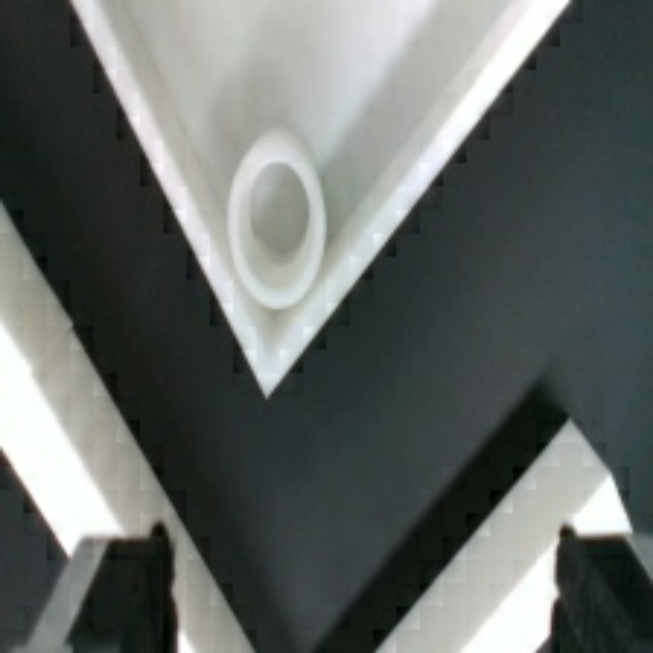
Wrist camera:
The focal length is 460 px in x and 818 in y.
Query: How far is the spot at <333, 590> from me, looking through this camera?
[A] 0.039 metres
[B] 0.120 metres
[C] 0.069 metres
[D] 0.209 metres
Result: [D]
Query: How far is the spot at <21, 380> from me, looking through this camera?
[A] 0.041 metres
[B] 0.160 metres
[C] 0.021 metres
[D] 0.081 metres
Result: [B]
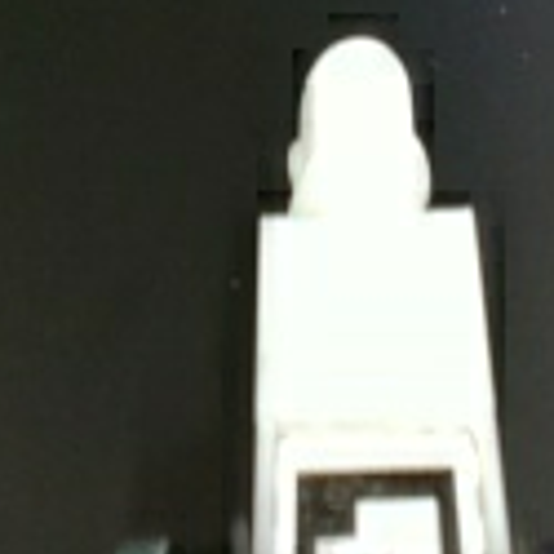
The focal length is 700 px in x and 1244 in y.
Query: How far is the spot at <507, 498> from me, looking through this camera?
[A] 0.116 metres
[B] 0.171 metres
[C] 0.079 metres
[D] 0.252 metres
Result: [A]
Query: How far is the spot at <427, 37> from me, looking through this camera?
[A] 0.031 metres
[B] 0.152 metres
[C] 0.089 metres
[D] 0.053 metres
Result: [B]
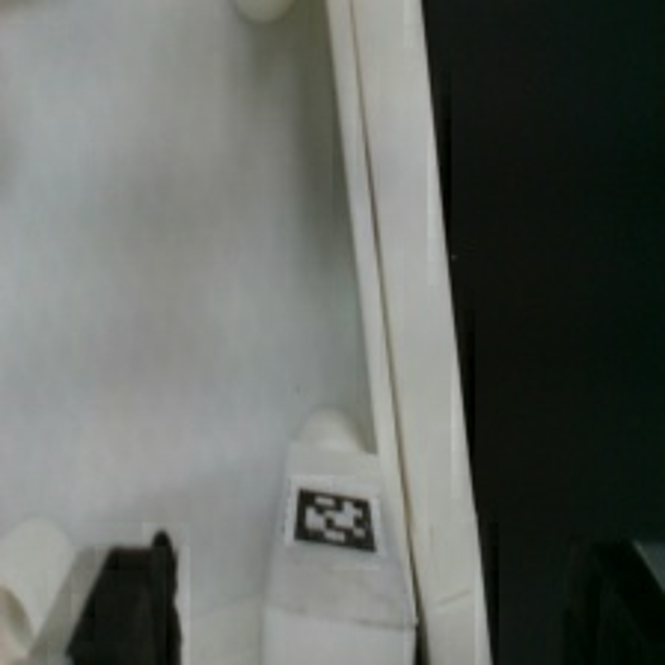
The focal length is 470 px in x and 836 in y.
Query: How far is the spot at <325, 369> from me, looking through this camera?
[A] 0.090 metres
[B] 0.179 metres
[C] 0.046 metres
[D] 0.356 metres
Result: [B]
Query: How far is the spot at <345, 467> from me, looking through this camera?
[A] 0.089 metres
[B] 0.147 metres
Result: [B]
